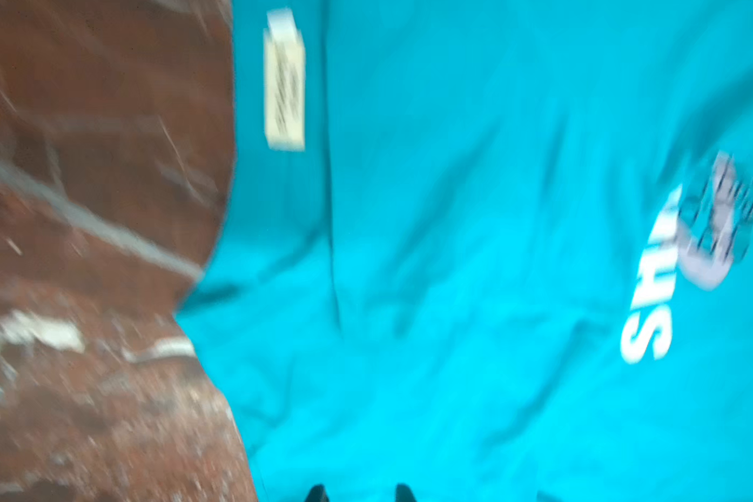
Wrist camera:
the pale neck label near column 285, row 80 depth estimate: 15.7 cm
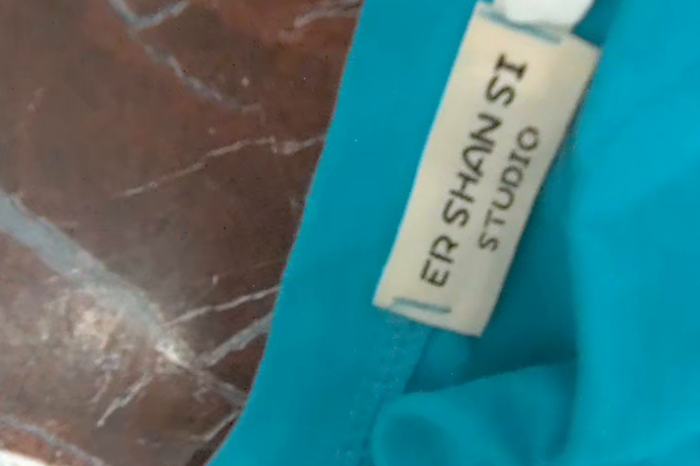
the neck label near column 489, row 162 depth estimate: 8.5 cm
